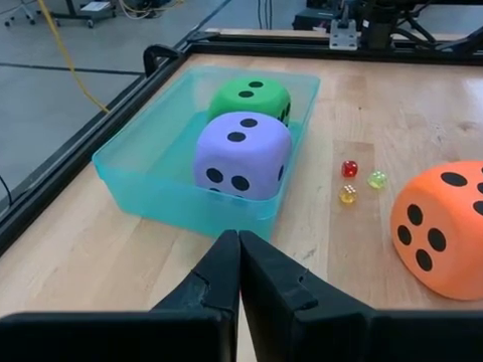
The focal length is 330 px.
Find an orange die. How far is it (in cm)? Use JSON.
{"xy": [458, 220], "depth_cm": 21.7}
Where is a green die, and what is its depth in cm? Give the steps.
Position in the image: (257, 95)
Opposite edges: (213, 97), (290, 102)
Size in the image = sqrt((290 - 213)^2 + (102 - 97)^2) = 77 px
Real size ≈ 8.6 cm
Distance = focal length * real size / size in the image = 330 * 8.6 / 77 = 36.9 cm
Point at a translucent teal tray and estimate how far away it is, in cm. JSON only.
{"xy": [142, 161], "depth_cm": 38.4}
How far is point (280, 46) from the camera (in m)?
0.65
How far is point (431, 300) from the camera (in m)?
0.25
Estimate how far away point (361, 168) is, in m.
0.38
